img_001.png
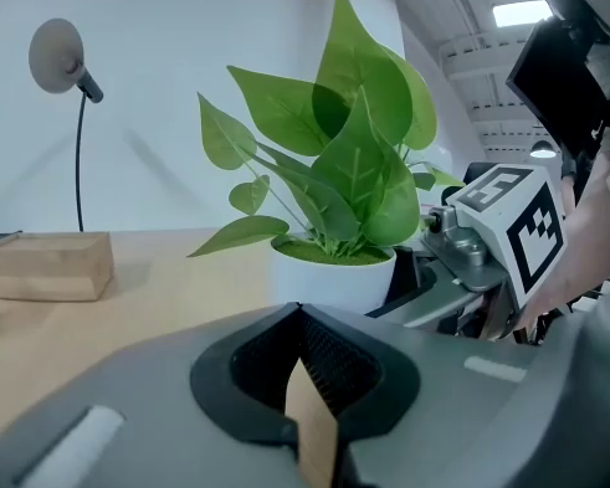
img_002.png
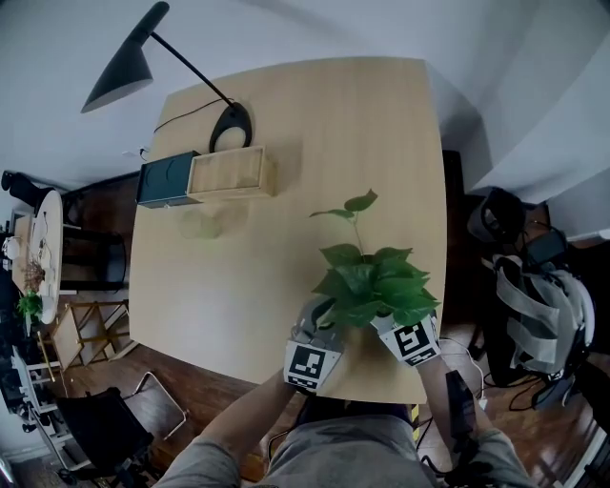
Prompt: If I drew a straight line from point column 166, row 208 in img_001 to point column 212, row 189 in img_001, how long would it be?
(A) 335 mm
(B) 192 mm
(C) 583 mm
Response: (B) 192 mm

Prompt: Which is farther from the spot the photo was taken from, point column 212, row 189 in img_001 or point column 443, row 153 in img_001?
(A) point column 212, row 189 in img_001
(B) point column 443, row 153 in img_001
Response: (B) point column 443, row 153 in img_001

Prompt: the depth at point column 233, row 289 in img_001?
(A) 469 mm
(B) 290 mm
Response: (B) 290 mm

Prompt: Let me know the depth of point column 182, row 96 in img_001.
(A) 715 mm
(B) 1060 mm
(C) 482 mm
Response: (C) 482 mm

